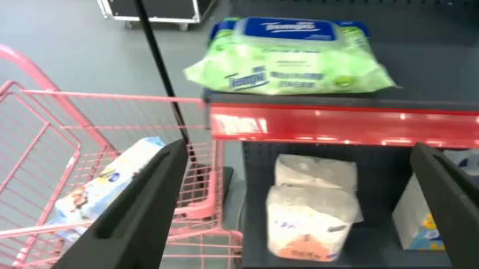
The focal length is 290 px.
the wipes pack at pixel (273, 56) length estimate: 16.2 centimeters
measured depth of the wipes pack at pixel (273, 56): 28.1 centimeters
